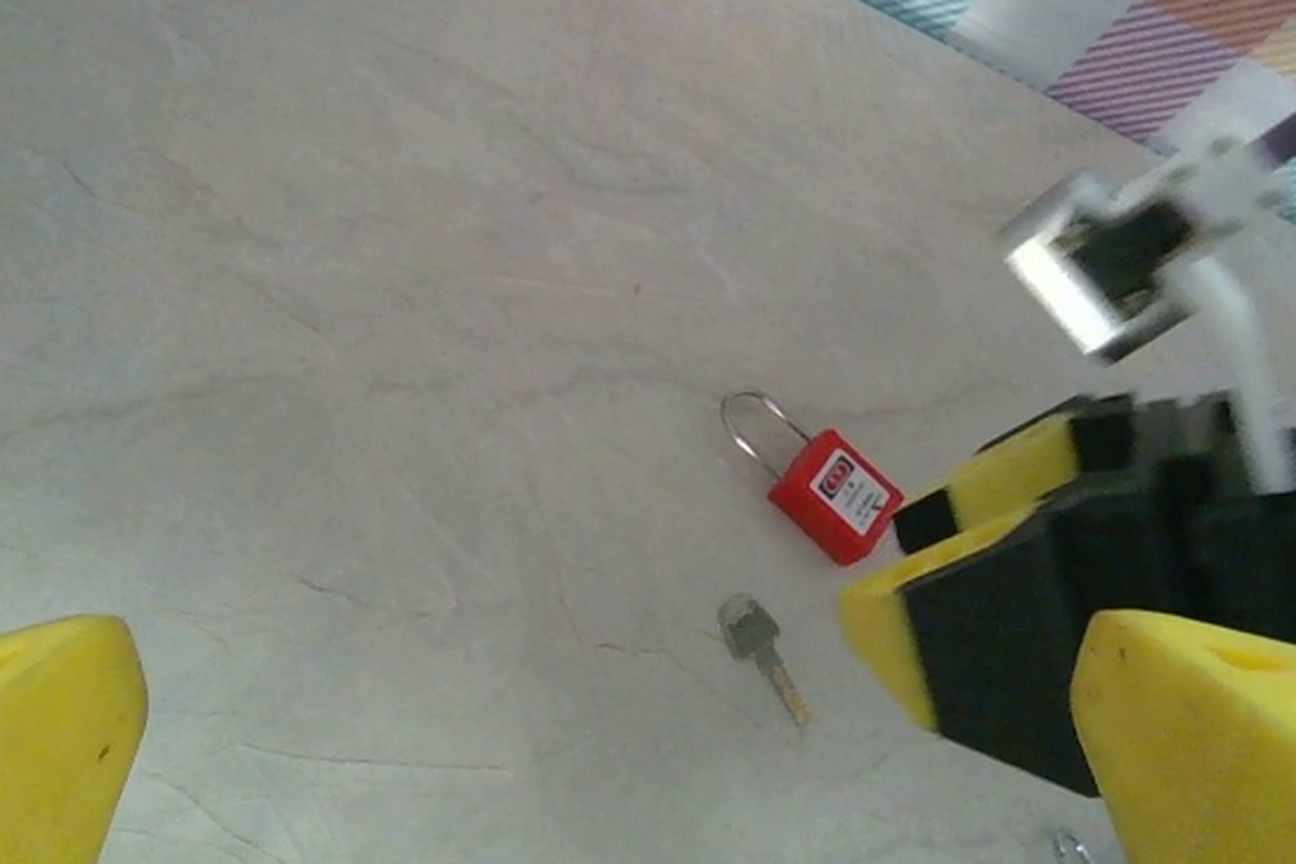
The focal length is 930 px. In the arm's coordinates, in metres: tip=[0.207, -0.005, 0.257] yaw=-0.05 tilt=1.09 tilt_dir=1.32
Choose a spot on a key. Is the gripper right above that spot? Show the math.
Key: pixel (747, 624)
Spot straight below the gripper: (320, 848)
Gap right in the image ≈ 0.152 m
Gap up in the image ≈ 0.082 m
Image right, in the arm's axes = (cos(yaw), sin(yaw)) = (cos(-0.05), sin(-0.05)) = (0.999, -0.050)
Image up, in the arm's axes = (-sin(yaw), cos(yaw)) = (0.050, 0.999)
Move = gap right * image right + gap up * image up = 0.152 * (0.999, -0.050) + 0.082 * (0.050, 0.999) = (0.156, 0.074) m
Goal = tip + move = (0.207, -0.005) + (0.156, 0.074) = (0.363, 0.069) m
Distance to move = sqrt(0.156^2 + 0.074^2) = 0.173 m
Lined up (within 0.02 m)? 0.173 >= 0.02, so no
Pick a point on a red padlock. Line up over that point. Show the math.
Red padlock: pixel (832, 489)
Spot straight below the gripper: (320, 848)
Gap right in the image ≈ 0.187 m
Gap up in the image ≈ 0.134 m
Image right, in the arm's axes = (cos(yaw), sin(yaw)) = (cos(-0.05), sin(-0.05)) = (0.999, -0.050)
Image up, in the arm's axes = (-sin(yaw), cos(yaw)) = (0.050, 0.999)
Move = gap right * image right + gap up * image up = 0.187 * (0.999, -0.050) + 0.134 * (0.050, 0.999) = (0.194, 0.125) m
Goal = tip + move = (0.207, -0.005) + (0.194, 0.125) = (0.401, 0.120) m
Distance to move = sqrt(0.194^2 + 0.125^2) = 0.231 m
Lined up before the move (within 0.02 m)? 0.231 >= 0.02, so no
